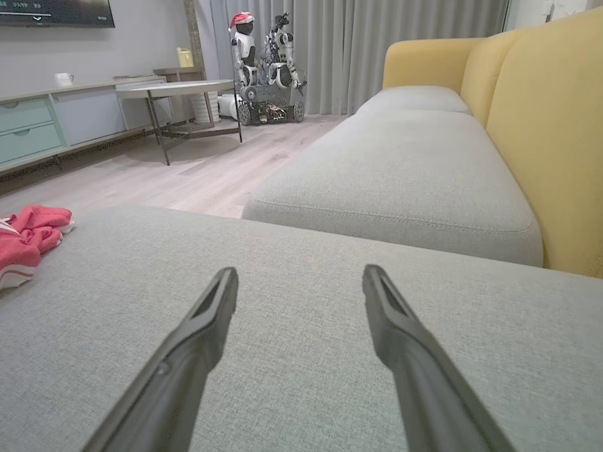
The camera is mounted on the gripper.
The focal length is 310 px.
the depth at the point at (389, 196)? (in centimeters) Answer: around 58.3 centimeters
I want to know how far the point at (24, 36) is from the camera. (in centimeters) Answer: around 198.4 centimeters
Depth check: is the point at (590, 310) in front of the point at (490, 357) from the camera's point of view? Return a boolean. Answer: false
Tell me the distance from the viewpoint to the point at (324, 212). (in centimeters) Answer: around 58.9 centimeters
Tell me whether the point at (82, 102) is closer to the camera than the point at (424, 152). Return a boolean. Answer: false
